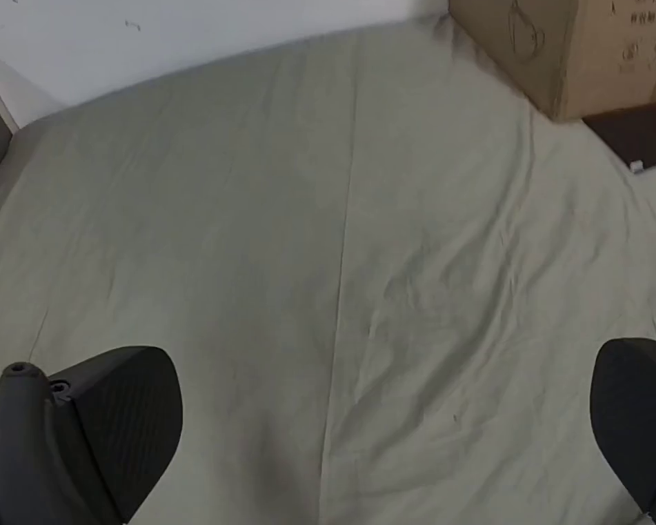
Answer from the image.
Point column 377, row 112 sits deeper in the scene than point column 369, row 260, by 18.3 centimetres.
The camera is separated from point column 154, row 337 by 51.3 centimetres.
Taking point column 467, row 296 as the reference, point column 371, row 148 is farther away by 18.7 centimetres.
